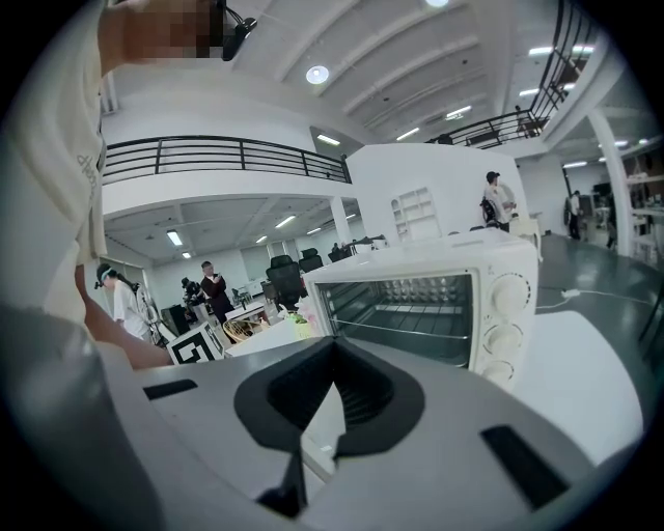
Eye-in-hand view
Quick one: depth of the open oven at (437, 302)? Give it in m. Not visible? Then just say "n/a". Around 0.40 metres
I want to know how far pixel (316, 235) is from the camera. Give it in m. Around 7.84 metres
